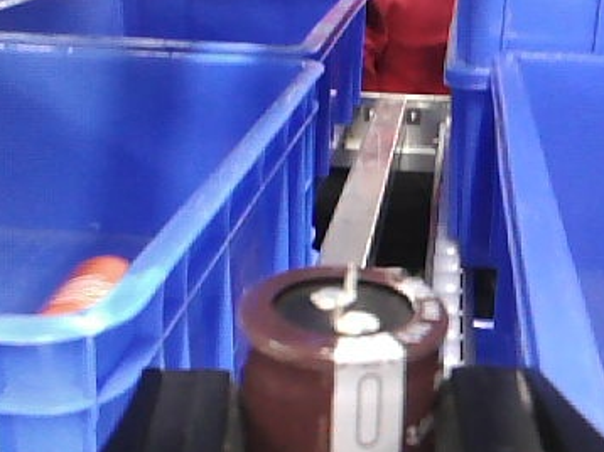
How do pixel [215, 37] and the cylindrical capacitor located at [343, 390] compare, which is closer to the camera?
The cylindrical capacitor located at [343, 390] is closer.
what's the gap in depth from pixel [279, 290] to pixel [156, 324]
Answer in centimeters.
Around 18.4 cm deeper.
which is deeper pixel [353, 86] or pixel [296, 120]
Pixel [353, 86] is further.
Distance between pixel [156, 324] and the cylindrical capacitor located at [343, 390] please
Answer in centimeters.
Approximately 20.8 cm.
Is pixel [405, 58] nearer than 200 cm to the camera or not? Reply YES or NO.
YES
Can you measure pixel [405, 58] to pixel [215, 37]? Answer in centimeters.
Roughly 26.3 cm in a straight line.
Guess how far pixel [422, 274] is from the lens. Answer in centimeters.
The camera is 75.7 cm from pixel [422, 274].
